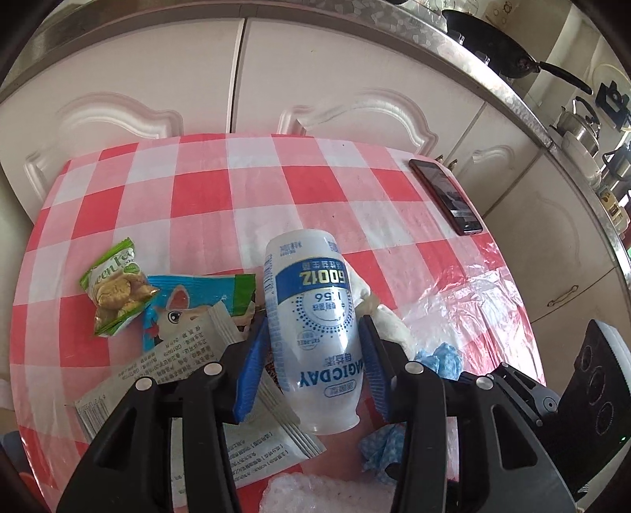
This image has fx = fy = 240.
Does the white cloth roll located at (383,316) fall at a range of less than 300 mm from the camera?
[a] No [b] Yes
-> b
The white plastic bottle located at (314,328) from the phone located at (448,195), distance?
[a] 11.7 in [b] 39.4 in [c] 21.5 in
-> a
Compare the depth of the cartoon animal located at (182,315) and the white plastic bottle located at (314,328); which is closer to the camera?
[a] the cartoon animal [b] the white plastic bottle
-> b
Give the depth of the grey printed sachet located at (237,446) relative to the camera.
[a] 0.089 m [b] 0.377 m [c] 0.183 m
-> a
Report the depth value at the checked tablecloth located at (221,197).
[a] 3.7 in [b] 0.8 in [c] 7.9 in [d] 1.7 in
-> c
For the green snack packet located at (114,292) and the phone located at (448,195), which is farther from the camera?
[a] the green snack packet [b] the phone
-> b
